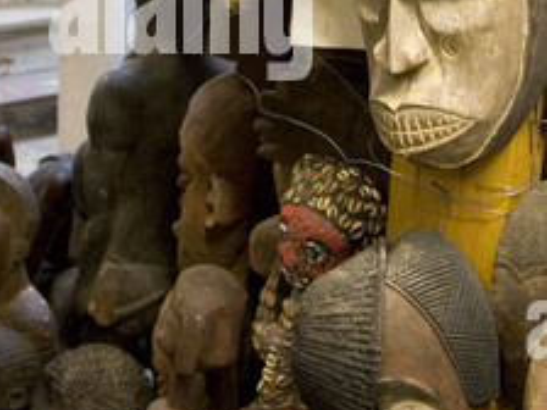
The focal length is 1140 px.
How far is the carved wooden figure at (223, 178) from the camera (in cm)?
192.4
